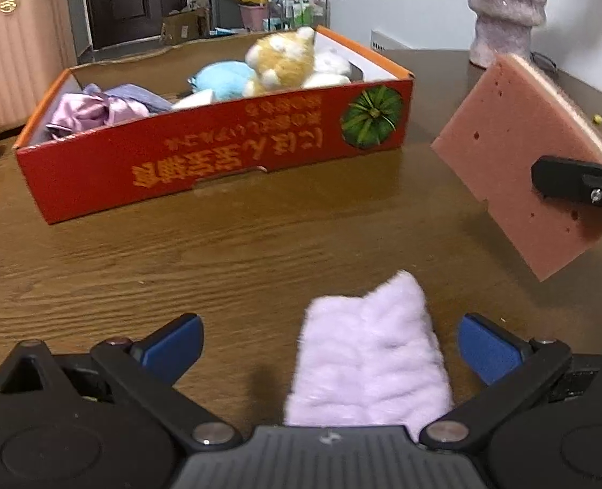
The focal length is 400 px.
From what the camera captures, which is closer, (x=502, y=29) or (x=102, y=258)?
(x=102, y=258)

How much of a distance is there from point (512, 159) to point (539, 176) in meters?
0.020

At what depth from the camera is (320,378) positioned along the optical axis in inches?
6.77

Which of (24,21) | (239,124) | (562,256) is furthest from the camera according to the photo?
(24,21)

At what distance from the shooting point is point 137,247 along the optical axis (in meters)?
0.259

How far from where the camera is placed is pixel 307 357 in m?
0.185

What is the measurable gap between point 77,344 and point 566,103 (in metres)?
0.284

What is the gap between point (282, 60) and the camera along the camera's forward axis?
1.016 ft

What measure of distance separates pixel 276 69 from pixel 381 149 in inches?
4.53

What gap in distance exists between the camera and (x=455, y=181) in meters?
0.311

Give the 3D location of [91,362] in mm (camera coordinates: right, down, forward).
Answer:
(-53, 30, 88)

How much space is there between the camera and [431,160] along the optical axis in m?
0.337

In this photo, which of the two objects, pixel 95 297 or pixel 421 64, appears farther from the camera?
pixel 421 64

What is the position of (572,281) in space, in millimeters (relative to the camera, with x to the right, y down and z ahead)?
(180, 28, 223)

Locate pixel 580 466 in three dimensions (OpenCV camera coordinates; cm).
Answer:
(4.1, 3.5, 4.3)

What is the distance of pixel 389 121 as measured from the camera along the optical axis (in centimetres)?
32.5

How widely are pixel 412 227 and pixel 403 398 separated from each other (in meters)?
0.139

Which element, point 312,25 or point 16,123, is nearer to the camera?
point 16,123

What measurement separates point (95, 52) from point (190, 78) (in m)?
4.412

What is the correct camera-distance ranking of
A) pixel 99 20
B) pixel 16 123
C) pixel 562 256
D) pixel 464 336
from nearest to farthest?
pixel 464 336 < pixel 562 256 < pixel 16 123 < pixel 99 20

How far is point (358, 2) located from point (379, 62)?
1419 mm

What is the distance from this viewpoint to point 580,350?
0.601 ft

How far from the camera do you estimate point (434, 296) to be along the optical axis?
22.2cm
